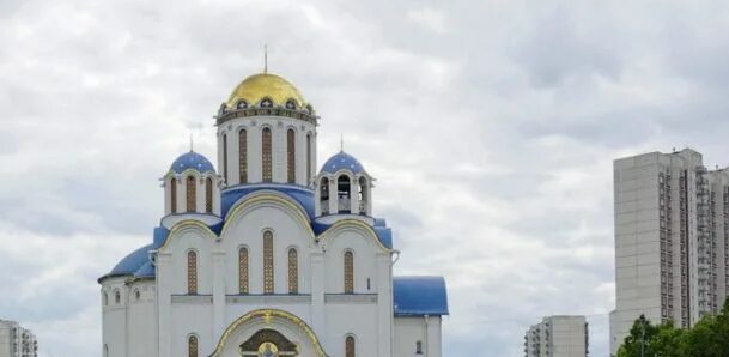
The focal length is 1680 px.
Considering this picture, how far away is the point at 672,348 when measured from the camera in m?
68.9

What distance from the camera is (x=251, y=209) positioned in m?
65.5

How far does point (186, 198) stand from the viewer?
6793 cm

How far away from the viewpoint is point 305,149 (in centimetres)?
7077

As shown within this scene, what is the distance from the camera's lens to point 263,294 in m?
65.0

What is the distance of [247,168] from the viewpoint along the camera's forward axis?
70196 mm

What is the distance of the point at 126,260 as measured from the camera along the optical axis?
70794mm

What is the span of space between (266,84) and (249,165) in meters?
3.65

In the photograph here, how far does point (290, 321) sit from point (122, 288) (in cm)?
941

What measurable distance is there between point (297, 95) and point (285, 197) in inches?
276

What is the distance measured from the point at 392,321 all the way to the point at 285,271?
461 cm

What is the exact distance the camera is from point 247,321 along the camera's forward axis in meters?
63.2

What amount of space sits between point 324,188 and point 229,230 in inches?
195

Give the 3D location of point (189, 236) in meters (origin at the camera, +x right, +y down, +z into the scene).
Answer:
(-6.84, 2.27, 65.47)

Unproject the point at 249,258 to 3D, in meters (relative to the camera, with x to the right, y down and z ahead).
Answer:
(-4.48, 3.10, 65.24)

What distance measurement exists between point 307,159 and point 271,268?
6.99 meters

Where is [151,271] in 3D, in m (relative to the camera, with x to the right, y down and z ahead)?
(-8.59, 3.74, 67.29)

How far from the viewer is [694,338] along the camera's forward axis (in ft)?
208
